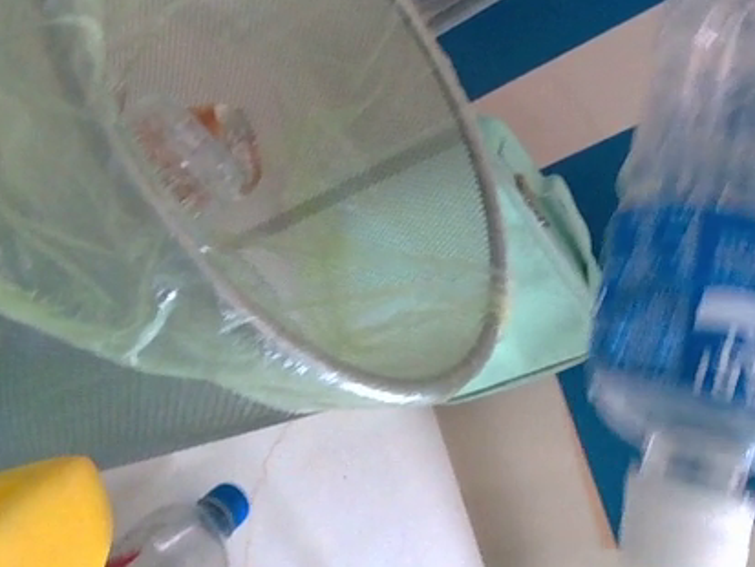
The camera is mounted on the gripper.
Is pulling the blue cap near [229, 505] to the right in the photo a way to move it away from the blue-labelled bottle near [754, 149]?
no
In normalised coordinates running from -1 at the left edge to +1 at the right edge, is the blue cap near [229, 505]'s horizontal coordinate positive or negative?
negative
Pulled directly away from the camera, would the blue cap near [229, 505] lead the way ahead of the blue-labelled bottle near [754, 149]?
yes
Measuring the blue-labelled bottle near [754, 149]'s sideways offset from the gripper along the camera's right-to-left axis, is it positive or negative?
negative
